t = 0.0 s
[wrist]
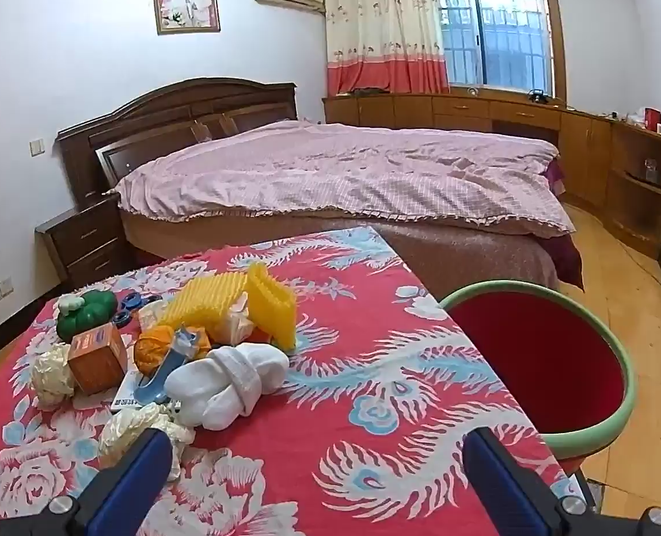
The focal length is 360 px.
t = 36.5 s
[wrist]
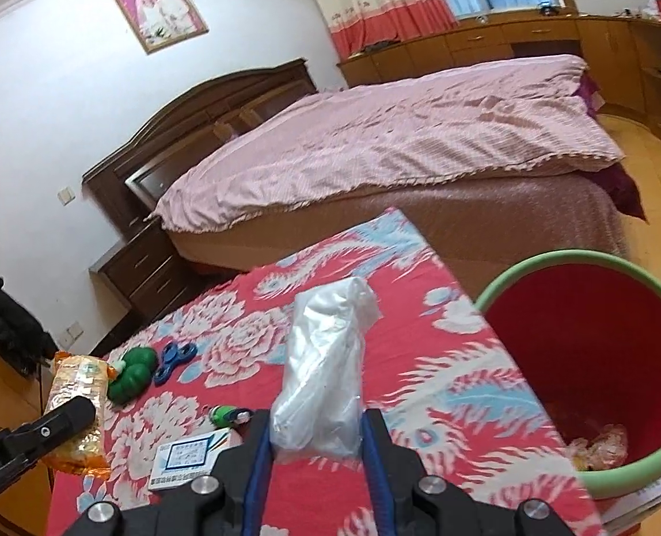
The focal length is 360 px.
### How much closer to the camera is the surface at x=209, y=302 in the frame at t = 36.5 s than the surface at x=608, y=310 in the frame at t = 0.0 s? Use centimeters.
66.2 centimetres

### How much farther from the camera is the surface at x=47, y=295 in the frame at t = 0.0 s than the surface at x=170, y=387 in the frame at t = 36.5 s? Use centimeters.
122.1 centimetres

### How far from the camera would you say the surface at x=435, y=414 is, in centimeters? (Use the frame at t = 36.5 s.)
~21.7 centimetres

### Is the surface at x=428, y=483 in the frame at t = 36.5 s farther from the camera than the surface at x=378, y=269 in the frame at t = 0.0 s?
No

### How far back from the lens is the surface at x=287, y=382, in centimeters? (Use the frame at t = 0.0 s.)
~26.6 centimetres

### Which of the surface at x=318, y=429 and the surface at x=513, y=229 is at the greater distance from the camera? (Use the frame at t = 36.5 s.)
The surface at x=513, y=229

